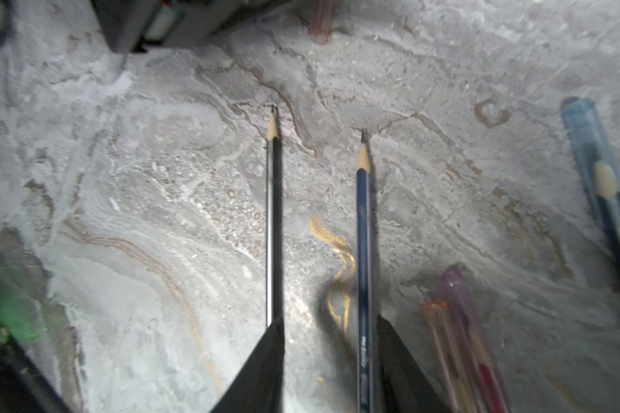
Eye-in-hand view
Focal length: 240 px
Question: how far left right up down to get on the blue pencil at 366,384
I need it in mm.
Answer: Right by 14 millimeters / down by 28 millimeters

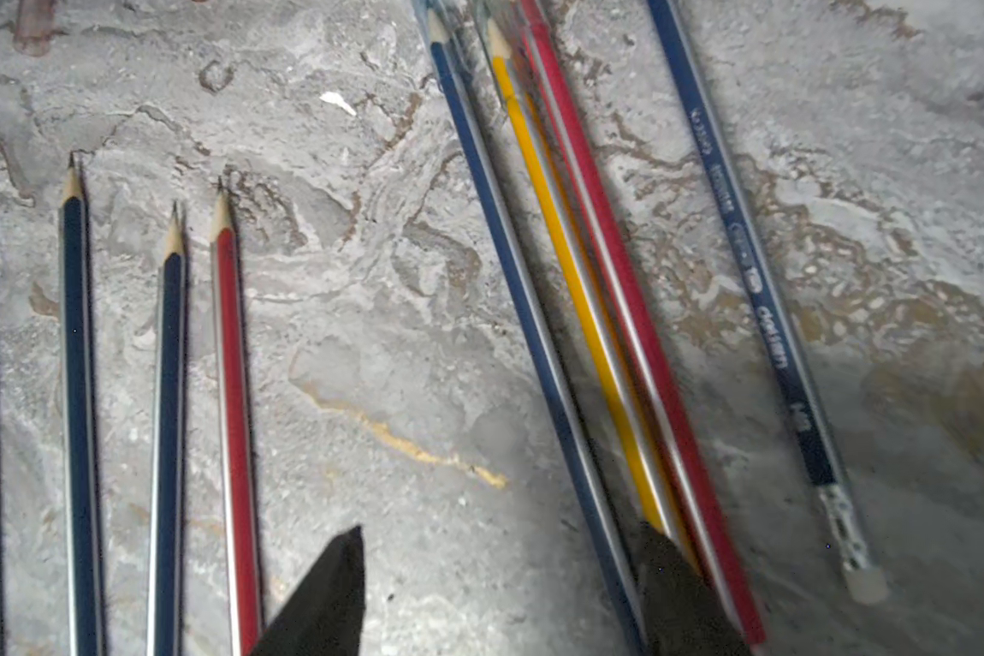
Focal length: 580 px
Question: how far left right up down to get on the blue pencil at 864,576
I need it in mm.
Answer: Right by 68 millimeters / down by 13 millimeters

